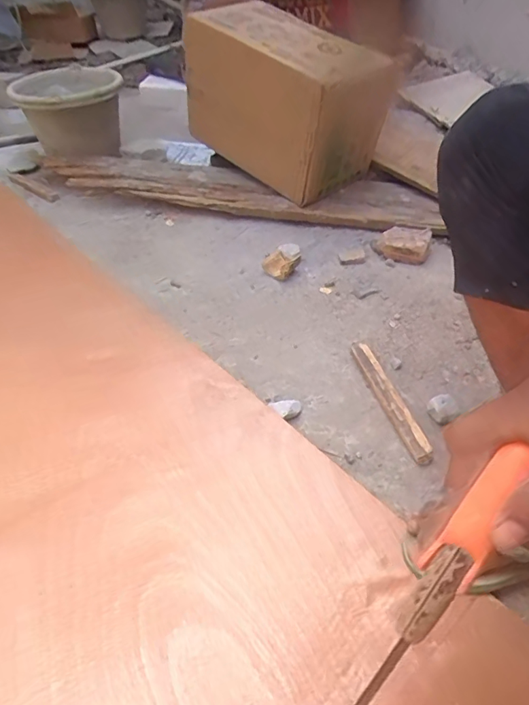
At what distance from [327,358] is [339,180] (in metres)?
0.57

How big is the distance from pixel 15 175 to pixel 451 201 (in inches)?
51.00

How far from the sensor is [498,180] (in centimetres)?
46.4

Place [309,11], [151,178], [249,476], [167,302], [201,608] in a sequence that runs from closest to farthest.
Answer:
1. [201,608]
2. [249,476]
3. [167,302]
4. [151,178]
5. [309,11]

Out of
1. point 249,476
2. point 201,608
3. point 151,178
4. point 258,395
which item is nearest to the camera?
point 201,608

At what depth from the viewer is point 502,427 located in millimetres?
316

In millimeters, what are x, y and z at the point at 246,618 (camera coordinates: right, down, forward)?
(-17, 258, 471)

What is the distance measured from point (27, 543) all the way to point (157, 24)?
268.9 centimetres

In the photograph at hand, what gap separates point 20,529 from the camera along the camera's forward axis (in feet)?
1.72

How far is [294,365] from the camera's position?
2.747 feet

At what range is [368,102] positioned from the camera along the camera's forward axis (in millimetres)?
1105

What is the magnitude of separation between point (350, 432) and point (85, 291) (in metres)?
0.58

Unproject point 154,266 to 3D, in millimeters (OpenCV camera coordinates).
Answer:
(-243, -191, 1080)

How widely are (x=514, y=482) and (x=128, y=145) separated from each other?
1.52 metres

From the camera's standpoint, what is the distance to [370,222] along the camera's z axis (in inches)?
45.55

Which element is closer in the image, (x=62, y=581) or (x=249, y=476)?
(x=62, y=581)

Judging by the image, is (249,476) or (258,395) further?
(258,395)

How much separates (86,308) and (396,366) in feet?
1.88

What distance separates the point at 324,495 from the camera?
627mm

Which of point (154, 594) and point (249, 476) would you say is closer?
point (154, 594)

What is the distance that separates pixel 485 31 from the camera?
1.50m

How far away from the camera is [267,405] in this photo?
75.4 centimetres

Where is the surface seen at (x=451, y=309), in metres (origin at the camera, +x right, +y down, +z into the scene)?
(0.356, -0.081, 0.927)
